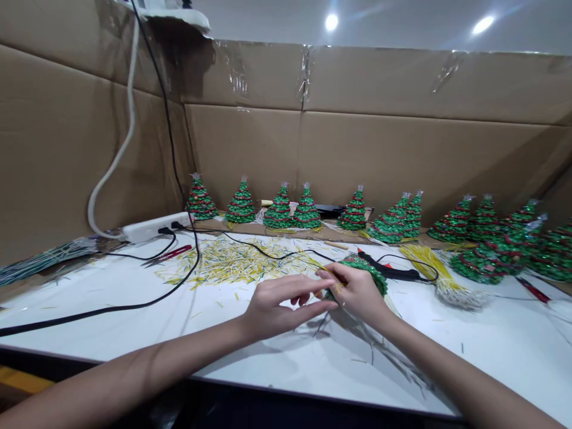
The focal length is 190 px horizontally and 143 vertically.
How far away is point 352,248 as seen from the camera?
503mm

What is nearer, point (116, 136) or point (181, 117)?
point (116, 136)

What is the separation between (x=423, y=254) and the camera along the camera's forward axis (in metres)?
0.451

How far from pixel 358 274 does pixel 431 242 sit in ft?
1.537

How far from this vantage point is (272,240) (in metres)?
0.539

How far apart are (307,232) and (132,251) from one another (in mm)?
447

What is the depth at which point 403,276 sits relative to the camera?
0.383 m

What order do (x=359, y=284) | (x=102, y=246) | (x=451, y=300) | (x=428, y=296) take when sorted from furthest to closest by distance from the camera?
(x=102, y=246) > (x=428, y=296) > (x=451, y=300) > (x=359, y=284)

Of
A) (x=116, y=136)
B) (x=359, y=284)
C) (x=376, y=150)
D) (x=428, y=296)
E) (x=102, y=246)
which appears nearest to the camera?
(x=359, y=284)

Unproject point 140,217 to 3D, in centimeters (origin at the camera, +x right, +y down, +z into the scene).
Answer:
(-37.6, 0.9, 51.1)

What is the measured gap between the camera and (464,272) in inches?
15.93

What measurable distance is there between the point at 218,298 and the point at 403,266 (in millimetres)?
413

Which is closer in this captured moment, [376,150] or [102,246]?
[102,246]

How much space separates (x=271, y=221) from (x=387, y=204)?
16.38 inches

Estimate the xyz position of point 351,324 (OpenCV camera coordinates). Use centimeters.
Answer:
(10.1, 22.4, 27.8)

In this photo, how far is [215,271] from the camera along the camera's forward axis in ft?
1.297

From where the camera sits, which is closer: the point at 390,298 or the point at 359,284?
the point at 359,284

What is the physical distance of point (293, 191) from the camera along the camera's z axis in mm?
662

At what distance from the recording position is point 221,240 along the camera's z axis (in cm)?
52.5

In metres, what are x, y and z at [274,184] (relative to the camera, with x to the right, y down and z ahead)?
(-0.040, -0.143, 0.665)

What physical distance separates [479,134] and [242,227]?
2.515 ft

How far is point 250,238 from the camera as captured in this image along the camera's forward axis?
54.2cm

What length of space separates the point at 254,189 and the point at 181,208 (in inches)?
9.99
